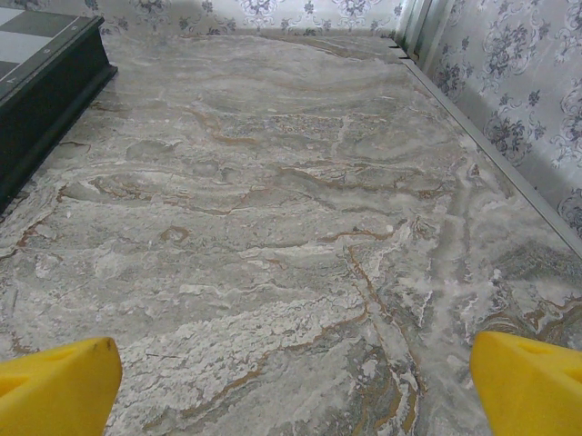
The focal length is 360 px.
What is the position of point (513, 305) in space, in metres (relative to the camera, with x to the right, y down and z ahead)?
(0.116, 0.046, 0.184)

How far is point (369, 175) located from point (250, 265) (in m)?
0.108

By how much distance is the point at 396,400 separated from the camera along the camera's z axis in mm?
148

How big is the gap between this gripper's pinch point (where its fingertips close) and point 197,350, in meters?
0.077

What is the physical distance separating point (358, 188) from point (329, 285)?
0.078 m

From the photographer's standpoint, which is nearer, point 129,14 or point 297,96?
point 297,96

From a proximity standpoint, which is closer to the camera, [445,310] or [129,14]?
[445,310]

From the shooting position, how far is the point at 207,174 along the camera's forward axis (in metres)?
0.228

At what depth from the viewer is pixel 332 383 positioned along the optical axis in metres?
0.150

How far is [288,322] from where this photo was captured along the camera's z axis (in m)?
0.166

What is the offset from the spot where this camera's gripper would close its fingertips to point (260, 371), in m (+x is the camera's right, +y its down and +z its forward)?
(-0.015, 0.030, 0.057)

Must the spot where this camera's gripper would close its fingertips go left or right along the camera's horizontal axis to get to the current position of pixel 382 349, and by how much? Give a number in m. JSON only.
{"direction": "right", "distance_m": 0.040}

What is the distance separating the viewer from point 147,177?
220 mm

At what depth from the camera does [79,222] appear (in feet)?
0.632

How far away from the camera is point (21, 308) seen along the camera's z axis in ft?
0.519

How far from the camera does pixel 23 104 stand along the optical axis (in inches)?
8.03

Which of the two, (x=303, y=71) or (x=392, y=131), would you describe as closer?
(x=392, y=131)

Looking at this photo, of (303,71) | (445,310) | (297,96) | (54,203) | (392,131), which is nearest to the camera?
(445,310)

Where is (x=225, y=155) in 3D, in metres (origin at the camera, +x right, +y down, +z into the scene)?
(-0.046, -0.043, 0.242)

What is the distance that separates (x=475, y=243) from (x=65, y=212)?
23.6cm

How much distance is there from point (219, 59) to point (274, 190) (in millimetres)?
181

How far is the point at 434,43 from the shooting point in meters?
0.439

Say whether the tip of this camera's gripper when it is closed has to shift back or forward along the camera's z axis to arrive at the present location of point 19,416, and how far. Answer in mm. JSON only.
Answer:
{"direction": "back", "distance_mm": 31}

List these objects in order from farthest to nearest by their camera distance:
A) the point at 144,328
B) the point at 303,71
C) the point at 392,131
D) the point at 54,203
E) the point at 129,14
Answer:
the point at 129,14 → the point at 303,71 → the point at 392,131 → the point at 54,203 → the point at 144,328

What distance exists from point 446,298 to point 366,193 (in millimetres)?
81

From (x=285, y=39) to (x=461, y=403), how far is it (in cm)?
36.5

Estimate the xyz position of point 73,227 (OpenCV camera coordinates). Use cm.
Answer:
(-11.8, 0.5, 19.0)
